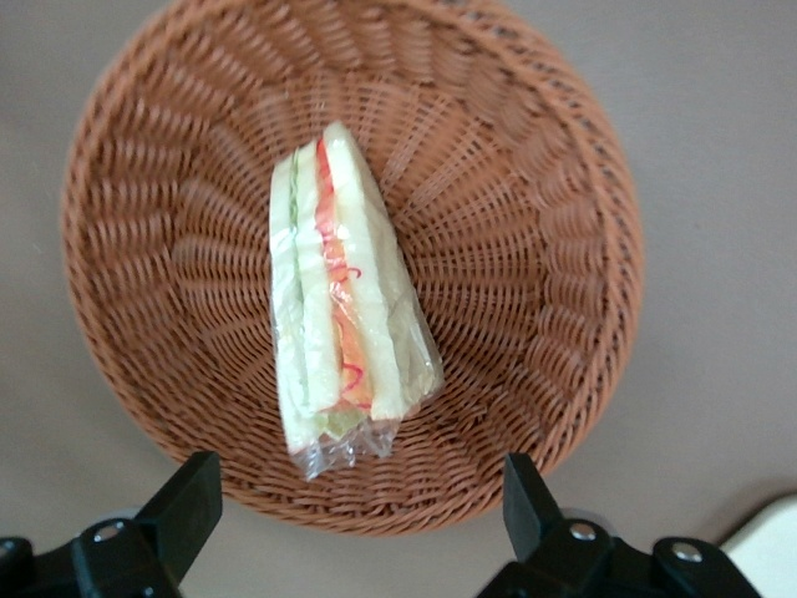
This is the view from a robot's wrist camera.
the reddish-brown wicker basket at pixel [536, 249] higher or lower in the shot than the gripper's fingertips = higher
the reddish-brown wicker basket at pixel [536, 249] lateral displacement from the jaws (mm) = right: 86
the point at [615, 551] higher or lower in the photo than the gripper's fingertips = lower
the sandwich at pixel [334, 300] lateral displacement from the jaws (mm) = left: 15
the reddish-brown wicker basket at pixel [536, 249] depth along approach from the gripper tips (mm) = 112
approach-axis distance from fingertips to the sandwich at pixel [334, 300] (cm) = 4
